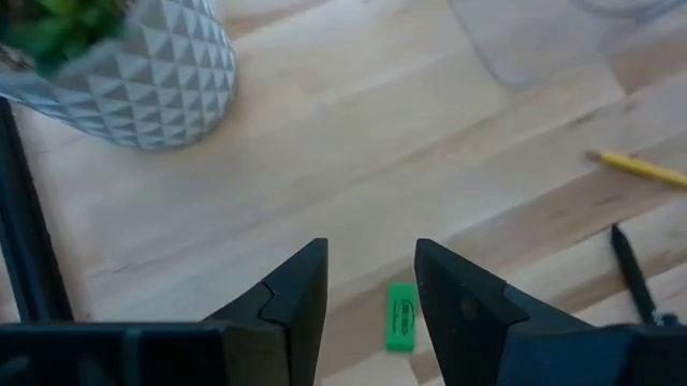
1. Give the depth of the white faceted pot seen at (141, 75) relative to the camera.
Estimated at 18.1 cm.
2. What's the depth of the green eraser seen at (399, 315) in this frame?
Depth: 25.1 cm.
3. What's the z-distance of the spot at (523, 78) from the camera?
The depth is 27.9 cm.
4. what is distance of the spot at (659, 115) to the camera
I'd say 27.2 cm.
